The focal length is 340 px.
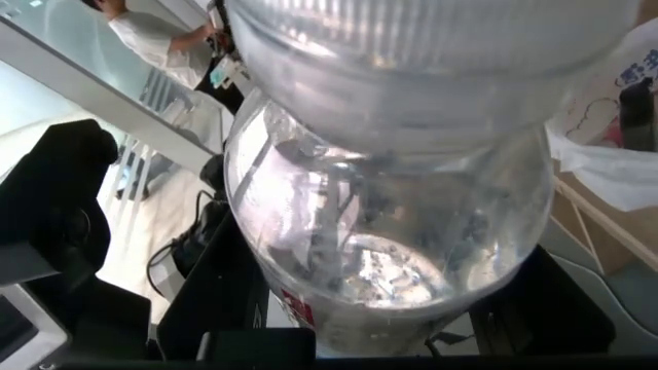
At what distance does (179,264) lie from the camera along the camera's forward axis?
24.11 inches

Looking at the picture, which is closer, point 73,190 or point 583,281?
point 73,190

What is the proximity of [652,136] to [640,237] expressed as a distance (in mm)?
153

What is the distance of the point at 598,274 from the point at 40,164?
1.390 meters

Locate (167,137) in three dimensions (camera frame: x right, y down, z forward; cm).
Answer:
(-121.6, -35.3, 251.6)

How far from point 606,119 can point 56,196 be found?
2.368 feet

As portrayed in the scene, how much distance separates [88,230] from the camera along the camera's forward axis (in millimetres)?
165

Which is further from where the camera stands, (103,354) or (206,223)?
(206,223)

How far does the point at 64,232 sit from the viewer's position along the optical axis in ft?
0.482

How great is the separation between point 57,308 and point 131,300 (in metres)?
0.056

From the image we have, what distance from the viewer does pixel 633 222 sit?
20.37 inches

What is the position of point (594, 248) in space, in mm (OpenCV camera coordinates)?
(786, 190, 978)

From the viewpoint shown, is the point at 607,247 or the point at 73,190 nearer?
the point at 73,190

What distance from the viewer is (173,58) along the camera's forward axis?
1962mm

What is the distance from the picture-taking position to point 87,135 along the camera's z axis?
18.2 centimetres

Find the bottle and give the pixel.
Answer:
[412,206]

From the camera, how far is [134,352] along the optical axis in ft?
0.714

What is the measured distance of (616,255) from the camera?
3.303ft
